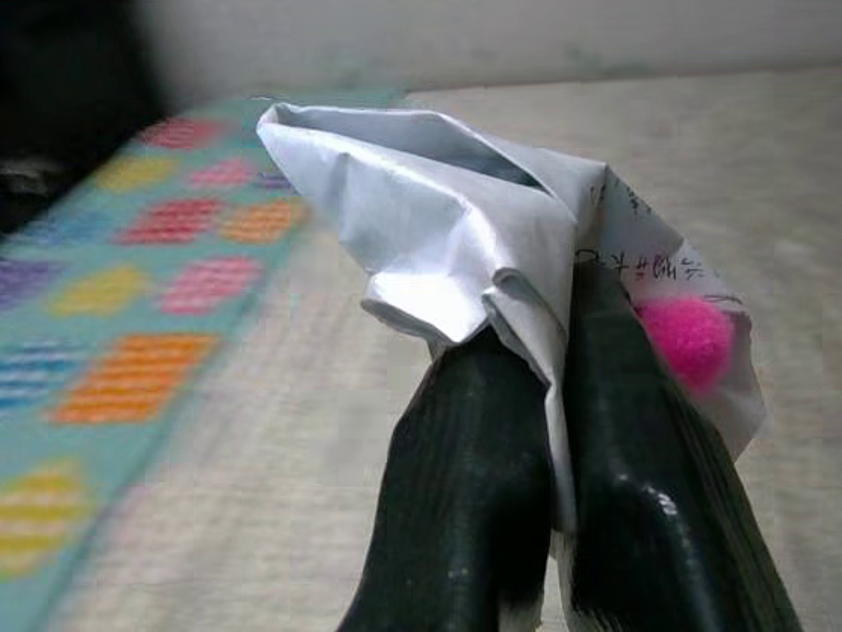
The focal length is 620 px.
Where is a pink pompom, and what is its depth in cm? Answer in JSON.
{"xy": [690, 330], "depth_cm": 10.7}
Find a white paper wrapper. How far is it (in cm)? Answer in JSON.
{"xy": [469, 224], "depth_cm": 7.2}
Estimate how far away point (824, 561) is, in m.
0.418
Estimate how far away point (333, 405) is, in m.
0.587
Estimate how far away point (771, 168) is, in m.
0.880
